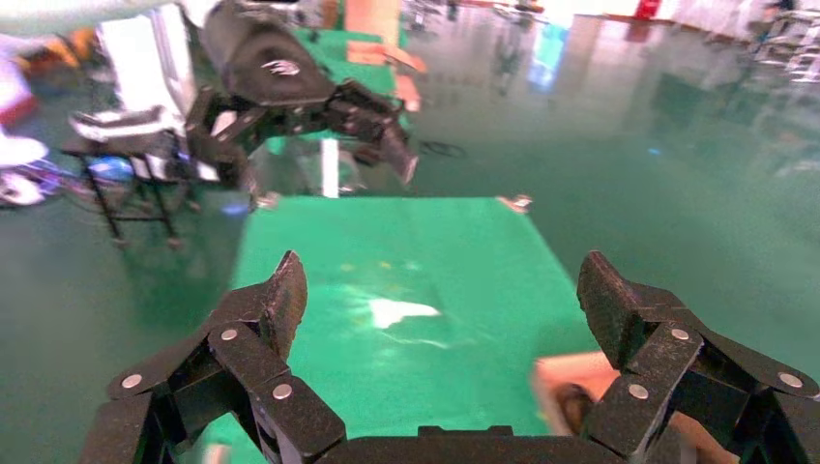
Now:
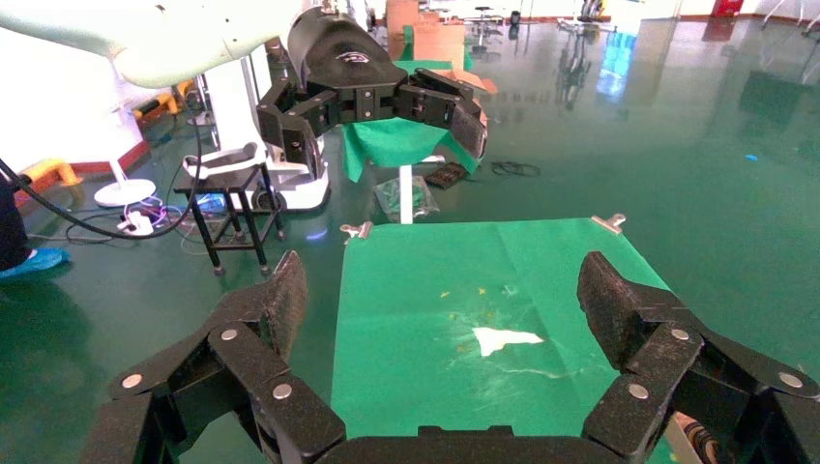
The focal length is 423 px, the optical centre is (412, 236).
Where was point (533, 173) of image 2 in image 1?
[461, 155]
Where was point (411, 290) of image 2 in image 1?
[313, 263]
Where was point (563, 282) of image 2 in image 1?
[464, 258]
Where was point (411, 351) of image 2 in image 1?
[305, 323]
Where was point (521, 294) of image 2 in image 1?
[423, 268]
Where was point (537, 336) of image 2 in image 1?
[433, 309]
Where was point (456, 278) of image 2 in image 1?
[360, 252]
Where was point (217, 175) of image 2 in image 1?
[118, 138]
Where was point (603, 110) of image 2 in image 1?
[533, 99]
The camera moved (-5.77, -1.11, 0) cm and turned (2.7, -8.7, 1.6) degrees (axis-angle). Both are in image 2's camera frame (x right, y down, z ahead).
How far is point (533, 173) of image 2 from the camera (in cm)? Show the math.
Match in image 1: (461, 155)
Lens distortion: small
With the camera's turn undone = (461, 155) rotated by (-2.7, 8.7, -1.6) degrees = (525, 171)
Disparity in x = 525 - 533 = -8 px, too small to triangulate
Depth: about 288.6 cm
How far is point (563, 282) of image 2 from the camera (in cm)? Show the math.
Match in image 1: (464, 258)
Lens distortion: small
With the camera's turn undone = (464, 258) rotated by (-2.7, 8.7, -1.6) degrees = (532, 277)
Disparity in x = 532 - 563 = -31 px
Pixels from centre = 532 - 412 = 120 px
Depth = (focal length * move right - pixels from centre * move ahead) / disparity = (423 * (-5.77) - 120 * 0) / (-31) = (-2440.71 - 0) / (-31) = -2440.71 / (-31) = 78.7 cm
